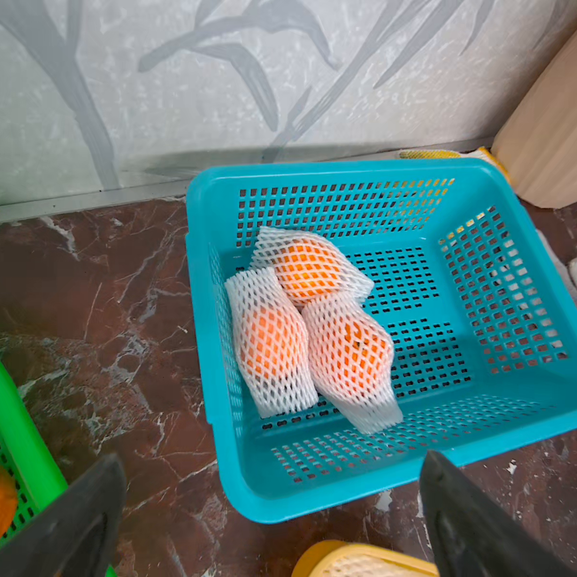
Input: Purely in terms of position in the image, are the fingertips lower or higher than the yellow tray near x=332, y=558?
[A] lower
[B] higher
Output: [B]
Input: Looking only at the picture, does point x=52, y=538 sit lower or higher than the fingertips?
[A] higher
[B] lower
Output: [B]
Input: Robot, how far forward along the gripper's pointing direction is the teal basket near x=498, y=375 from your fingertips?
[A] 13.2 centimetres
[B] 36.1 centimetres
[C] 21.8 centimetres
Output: [C]
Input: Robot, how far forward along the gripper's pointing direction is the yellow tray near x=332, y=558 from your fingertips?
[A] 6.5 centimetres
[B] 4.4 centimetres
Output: [A]
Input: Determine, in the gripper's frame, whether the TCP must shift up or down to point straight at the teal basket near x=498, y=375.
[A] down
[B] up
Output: [A]
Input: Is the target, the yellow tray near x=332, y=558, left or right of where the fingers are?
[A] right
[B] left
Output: [A]
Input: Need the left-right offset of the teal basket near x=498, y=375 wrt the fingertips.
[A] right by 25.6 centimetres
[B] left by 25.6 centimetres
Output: [A]
